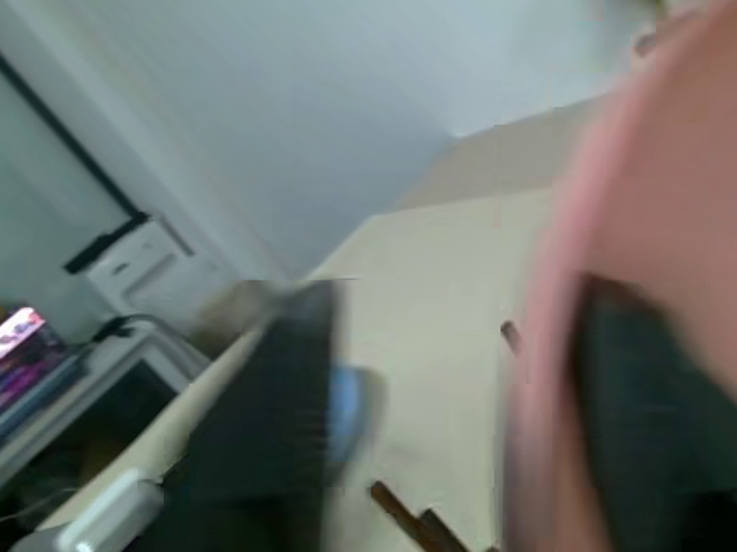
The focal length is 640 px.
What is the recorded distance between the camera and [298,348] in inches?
3.15

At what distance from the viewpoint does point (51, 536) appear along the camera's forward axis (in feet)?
1.273

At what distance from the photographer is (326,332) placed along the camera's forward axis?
8.2 cm

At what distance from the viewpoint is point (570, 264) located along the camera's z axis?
0.273 ft

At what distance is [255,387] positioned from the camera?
2.99 inches

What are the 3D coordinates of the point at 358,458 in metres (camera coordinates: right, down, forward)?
(-0.007, 0.137, 0.483)

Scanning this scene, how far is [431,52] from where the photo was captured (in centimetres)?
89.5

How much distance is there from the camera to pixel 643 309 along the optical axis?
79 mm

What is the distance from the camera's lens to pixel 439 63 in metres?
0.900

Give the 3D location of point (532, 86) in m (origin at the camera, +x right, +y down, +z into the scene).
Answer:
(0.215, -0.249, 0.824)

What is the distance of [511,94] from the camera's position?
33.64 inches

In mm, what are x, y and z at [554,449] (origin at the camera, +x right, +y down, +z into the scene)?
(23, 21, 78)
